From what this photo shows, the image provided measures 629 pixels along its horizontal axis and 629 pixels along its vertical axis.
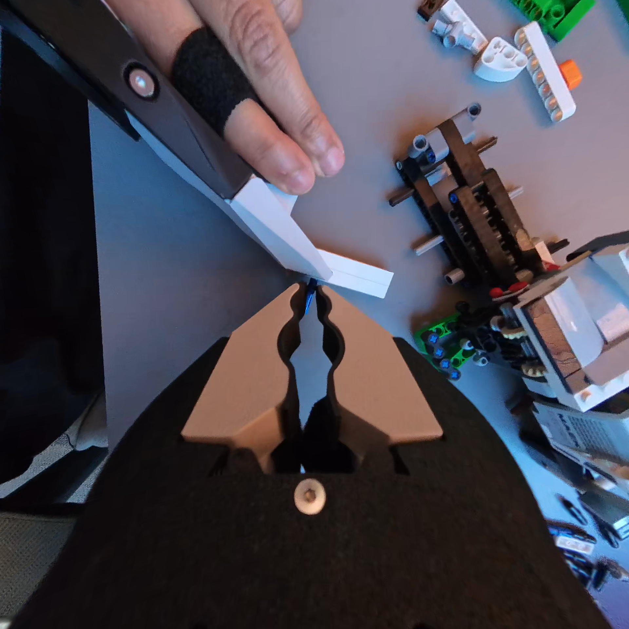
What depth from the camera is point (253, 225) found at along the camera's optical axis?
11.0 centimetres

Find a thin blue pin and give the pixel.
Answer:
(310, 296)

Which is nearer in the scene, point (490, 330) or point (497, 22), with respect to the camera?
point (490, 330)

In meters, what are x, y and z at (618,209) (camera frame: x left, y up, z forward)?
(-0.182, 0.063, 0.158)

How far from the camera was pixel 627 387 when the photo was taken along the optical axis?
0.107 metres

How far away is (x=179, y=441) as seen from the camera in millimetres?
63

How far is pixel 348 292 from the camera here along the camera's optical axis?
0.162m

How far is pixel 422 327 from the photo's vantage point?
0.538 ft

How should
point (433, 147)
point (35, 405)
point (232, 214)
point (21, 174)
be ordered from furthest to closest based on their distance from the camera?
point (35, 405) → point (21, 174) → point (433, 147) → point (232, 214)

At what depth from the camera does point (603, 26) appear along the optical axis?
0.496ft

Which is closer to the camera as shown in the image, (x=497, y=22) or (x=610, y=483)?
(x=610, y=483)

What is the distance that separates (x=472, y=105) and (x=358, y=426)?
0.539ft

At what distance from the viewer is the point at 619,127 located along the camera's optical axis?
155mm

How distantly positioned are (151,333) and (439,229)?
0.606ft

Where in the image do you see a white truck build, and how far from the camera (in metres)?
[578,337], 0.103 metres

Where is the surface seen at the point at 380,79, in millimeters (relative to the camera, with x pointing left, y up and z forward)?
(-38, 137, 154)

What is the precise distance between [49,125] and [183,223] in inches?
4.09

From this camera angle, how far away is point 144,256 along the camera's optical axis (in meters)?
0.161

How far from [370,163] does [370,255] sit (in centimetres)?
5.4
